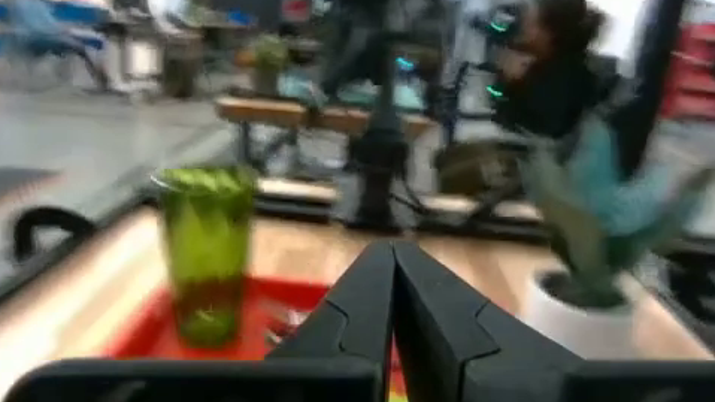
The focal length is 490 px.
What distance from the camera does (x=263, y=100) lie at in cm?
187.0

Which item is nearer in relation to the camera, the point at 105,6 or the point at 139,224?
the point at 139,224

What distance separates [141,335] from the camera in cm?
43.6

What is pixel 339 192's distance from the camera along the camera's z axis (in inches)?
32.24

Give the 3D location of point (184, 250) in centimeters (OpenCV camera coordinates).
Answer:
(-15.3, 4.3, 42.5)

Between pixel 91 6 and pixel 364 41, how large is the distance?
582.2 cm

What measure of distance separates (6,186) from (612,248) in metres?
3.587

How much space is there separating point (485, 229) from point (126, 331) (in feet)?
1.703

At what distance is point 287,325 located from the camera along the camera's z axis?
0.499 meters

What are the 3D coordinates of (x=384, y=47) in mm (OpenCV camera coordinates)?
(28, -163, 505)

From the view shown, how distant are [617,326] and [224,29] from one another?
223.11 inches

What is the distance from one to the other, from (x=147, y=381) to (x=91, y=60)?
626.1 cm

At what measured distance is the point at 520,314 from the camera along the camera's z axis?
56.4 centimetres

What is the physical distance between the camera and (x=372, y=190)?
73.2cm

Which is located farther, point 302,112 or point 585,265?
point 302,112

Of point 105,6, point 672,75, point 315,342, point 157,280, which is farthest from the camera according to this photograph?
point 105,6

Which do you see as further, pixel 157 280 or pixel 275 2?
pixel 275 2

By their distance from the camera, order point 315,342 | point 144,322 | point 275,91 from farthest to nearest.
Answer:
point 275,91 > point 144,322 > point 315,342

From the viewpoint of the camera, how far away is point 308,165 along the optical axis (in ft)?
8.570

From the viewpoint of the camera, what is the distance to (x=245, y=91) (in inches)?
79.30

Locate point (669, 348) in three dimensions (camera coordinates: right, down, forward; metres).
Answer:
(0.342, 0.162, 0.536)

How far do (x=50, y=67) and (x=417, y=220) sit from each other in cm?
592.6

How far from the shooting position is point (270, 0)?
210.25 inches
